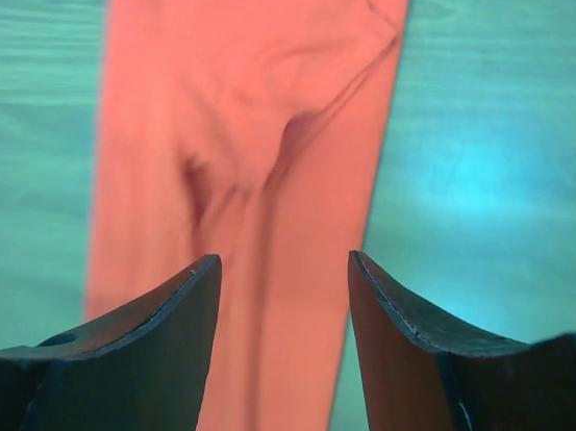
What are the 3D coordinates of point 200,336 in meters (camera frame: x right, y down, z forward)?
(-0.023, 0.033, 0.111)

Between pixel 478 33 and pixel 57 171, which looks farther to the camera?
pixel 57 171

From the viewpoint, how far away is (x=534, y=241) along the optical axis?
26.4 cm

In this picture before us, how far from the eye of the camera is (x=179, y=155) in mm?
317

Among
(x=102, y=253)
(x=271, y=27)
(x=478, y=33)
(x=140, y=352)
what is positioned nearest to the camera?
(x=140, y=352)

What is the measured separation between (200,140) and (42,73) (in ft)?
0.51

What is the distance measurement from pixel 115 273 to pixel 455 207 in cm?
27.0

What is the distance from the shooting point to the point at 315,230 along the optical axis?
0.30 metres

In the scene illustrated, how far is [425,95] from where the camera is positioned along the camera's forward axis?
271 mm

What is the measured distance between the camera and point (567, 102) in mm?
250

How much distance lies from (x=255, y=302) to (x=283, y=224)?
0.06 metres

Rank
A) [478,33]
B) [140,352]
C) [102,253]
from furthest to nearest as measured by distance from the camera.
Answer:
[102,253] → [478,33] → [140,352]

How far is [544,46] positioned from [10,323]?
18.96 inches

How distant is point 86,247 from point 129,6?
0.20 m

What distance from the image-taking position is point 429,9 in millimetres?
264

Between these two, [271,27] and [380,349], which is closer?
[380,349]

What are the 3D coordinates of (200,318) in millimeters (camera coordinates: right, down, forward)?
(-23, 27, 111)

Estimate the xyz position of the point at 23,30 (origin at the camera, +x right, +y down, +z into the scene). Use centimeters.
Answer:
(-22.1, -15.5, 34.3)

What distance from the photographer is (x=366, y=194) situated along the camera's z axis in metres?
0.29

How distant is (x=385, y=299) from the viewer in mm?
97

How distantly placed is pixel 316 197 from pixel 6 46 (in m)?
0.29

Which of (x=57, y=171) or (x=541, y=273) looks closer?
(x=541, y=273)

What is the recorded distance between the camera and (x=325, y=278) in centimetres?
29.8
